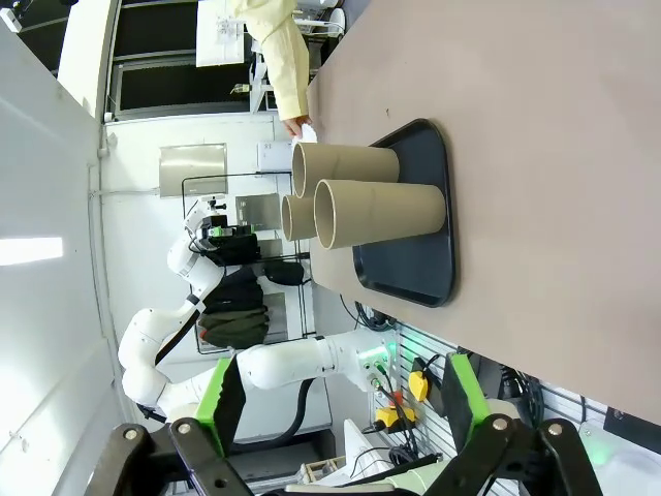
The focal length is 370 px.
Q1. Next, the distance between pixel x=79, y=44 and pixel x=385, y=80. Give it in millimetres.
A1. approx. 4229 mm

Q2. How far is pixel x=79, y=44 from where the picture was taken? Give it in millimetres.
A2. approx. 2951 mm

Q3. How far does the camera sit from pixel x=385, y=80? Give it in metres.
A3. approx. 0.586 m

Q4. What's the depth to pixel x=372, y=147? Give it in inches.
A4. approx. 23.1 in

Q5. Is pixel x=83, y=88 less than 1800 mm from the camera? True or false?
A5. false

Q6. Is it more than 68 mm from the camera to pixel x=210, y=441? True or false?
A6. true

